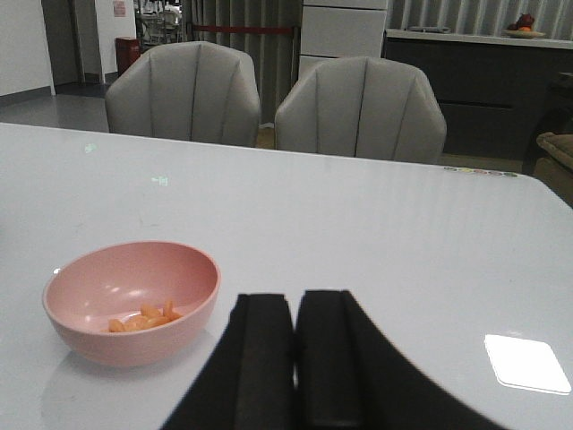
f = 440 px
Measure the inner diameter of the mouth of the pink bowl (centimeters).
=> ~12.5 cm.
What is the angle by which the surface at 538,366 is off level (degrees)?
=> ~1°.
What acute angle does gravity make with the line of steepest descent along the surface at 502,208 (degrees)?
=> ~90°.
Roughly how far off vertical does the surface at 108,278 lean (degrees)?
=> ~28°.
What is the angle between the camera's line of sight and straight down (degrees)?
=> ~65°.
